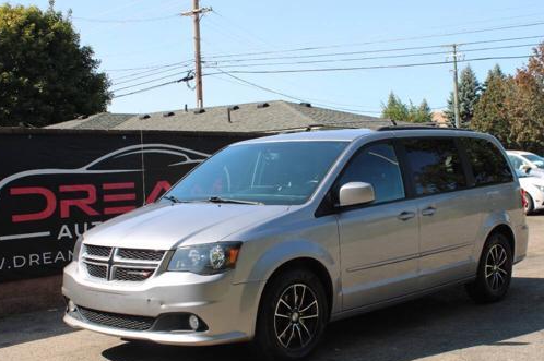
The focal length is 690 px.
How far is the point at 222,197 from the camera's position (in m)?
6.00

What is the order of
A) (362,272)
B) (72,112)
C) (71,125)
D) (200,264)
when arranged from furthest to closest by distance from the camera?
(72,112)
(71,125)
(362,272)
(200,264)

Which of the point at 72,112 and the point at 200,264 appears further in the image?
the point at 72,112

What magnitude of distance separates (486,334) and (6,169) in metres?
5.34

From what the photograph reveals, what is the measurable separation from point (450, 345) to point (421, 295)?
2.47 ft

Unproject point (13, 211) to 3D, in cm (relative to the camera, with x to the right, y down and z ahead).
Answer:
(-285, 34, 777)

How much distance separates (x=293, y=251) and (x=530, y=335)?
250 centimetres

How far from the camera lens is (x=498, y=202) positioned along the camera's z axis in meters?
7.54

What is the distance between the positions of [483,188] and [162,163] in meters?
4.25

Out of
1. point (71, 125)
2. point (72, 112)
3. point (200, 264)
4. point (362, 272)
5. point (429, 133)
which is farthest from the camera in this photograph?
point (72, 112)

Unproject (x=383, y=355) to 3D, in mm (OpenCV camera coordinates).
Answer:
(919, 1435, 5627)

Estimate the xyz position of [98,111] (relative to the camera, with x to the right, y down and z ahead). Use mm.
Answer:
(-9634, -3828, 39151)

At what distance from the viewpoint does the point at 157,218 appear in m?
5.61

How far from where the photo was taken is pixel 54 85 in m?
36.3

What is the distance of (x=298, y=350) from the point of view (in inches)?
211

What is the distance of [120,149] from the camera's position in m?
8.88

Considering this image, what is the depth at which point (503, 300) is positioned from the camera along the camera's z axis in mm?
7629

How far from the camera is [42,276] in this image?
26.2 feet

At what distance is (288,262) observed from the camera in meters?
5.31

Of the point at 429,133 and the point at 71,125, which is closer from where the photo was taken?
the point at 429,133

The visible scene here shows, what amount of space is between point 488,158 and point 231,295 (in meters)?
4.08

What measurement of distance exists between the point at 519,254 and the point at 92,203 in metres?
5.12

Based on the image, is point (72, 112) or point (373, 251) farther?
point (72, 112)
